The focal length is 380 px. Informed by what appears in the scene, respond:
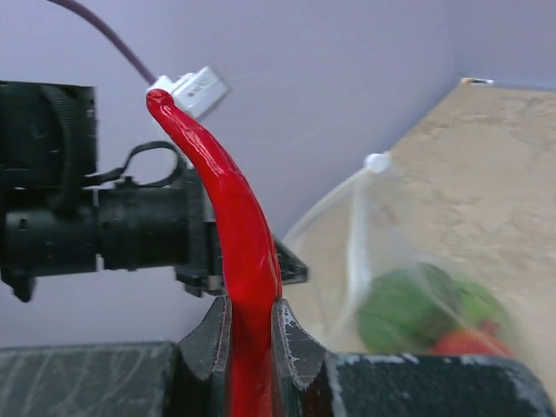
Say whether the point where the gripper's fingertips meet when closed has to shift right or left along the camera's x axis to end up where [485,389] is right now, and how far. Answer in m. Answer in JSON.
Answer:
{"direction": "right", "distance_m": 0.027}

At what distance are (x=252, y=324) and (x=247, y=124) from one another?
0.482 m

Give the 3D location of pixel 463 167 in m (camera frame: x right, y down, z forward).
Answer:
(0.278, -0.062, 0.579)

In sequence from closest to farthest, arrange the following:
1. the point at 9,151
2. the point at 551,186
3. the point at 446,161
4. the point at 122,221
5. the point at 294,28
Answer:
the point at 9,151
the point at 122,221
the point at 551,186
the point at 294,28
the point at 446,161

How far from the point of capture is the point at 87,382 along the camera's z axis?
30mm

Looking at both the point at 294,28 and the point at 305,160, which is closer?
the point at 294,28

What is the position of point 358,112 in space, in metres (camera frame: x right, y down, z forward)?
(0.139, -0.167, 0.665)

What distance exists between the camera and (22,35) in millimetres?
413

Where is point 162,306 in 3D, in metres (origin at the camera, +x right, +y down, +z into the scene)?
(-0.195, 0.164, 0.620)

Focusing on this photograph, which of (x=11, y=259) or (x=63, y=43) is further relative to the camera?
(x=63, y=43)

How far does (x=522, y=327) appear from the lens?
391mm

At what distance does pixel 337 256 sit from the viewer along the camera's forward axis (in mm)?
583

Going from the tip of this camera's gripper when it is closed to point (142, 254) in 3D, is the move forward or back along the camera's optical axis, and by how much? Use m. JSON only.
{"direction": "forward", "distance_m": 0.094}

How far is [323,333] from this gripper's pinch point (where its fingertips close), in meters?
0.384

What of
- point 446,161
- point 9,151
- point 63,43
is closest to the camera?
point 9,151

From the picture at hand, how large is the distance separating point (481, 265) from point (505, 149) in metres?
0.203

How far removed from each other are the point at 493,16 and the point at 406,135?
0.219 meters

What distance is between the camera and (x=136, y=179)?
1.729ft

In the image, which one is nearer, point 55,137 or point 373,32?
point 55,137

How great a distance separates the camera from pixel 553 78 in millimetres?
602

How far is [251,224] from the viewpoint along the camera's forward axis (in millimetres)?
134

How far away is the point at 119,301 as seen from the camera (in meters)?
0.582

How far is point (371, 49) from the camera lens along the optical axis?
63.3cm

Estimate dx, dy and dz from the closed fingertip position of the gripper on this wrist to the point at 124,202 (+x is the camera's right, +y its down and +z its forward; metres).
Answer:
(-0.088, -0.041, 0.089)

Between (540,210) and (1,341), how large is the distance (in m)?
0.741

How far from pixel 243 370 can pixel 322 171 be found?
22.47 inches

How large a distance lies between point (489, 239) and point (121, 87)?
1.653 feet
